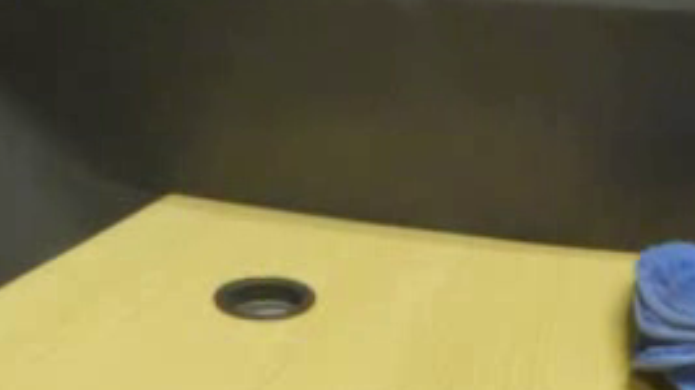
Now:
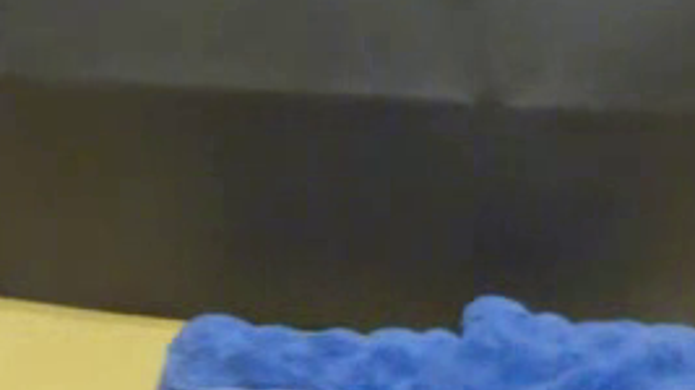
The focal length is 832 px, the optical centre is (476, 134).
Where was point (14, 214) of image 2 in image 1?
[441, 141]
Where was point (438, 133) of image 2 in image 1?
out of view
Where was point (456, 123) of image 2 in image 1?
out of view
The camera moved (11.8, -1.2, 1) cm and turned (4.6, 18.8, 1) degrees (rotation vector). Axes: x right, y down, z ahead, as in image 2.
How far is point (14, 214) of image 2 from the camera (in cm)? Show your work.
In image 1: (441, 141)
Lens distortion: too large to triangulate
Depth ≈ 51.5 cm
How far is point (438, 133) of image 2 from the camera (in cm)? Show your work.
In image 1: out of view, so can't triangulate
Depth ≈ 54.5 cm
